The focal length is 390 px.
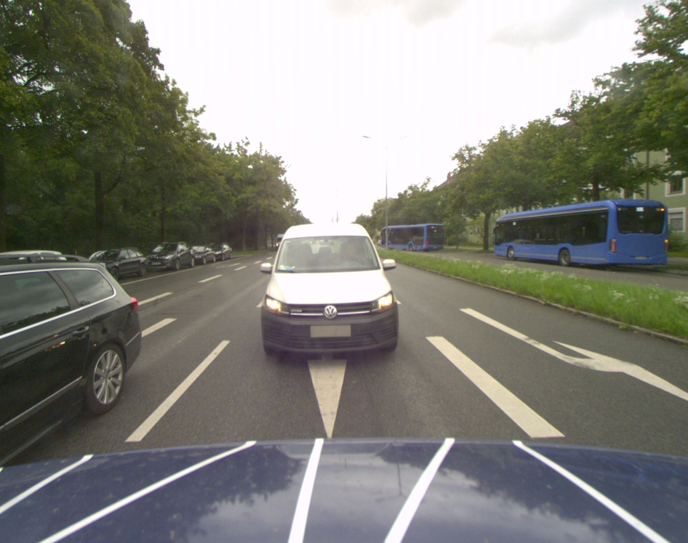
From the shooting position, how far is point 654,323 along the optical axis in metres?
5.79

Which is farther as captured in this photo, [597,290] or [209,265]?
[209,265]

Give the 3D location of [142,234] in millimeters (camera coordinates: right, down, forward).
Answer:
(-18766, -3403, 34428)

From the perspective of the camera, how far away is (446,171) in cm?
4163

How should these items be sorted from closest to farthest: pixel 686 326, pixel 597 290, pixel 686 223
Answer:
pixel 686 326
pixel 597 290
pixel 686 223

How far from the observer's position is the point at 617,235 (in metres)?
17.8

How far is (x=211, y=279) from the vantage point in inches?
645

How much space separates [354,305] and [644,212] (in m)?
18.8

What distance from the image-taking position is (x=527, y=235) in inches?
1036

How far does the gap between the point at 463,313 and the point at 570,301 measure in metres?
1.93

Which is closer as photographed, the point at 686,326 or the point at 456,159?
the point at 686,326

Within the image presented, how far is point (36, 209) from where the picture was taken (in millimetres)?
25782

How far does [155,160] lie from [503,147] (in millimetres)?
25018

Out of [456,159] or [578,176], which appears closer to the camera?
[578,176]

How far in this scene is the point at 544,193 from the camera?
3022 centimetres

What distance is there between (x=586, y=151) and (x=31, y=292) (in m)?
26.0

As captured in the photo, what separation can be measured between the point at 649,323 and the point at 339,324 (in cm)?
464

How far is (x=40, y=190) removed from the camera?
2851 cm

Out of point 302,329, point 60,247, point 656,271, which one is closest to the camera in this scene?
point 302,329

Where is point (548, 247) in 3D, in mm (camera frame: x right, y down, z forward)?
(11623, -1455, 22960)

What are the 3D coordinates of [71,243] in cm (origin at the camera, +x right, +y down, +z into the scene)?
(-1863, -194, 2500)

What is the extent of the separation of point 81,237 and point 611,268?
107 ft

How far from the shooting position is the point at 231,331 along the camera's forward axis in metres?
7.22
